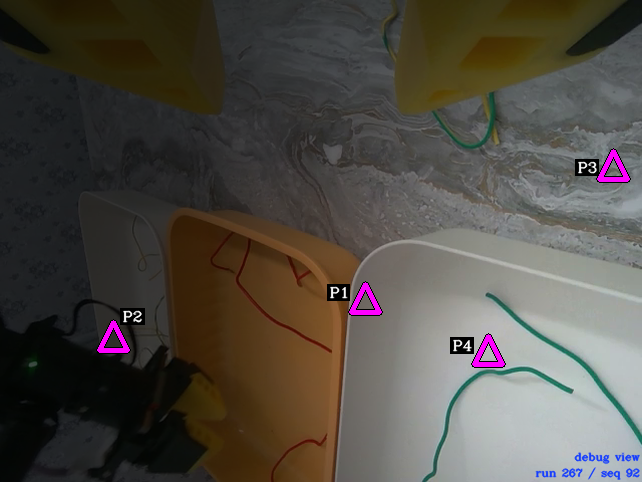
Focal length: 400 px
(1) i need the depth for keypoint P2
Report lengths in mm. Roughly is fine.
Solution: 674 mm
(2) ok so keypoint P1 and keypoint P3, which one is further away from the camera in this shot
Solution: keypoint P1
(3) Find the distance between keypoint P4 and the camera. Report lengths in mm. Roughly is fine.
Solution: 285 mm
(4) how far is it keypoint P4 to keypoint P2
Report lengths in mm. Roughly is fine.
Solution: 619 mm
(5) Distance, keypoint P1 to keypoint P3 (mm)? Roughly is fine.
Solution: 165 mm
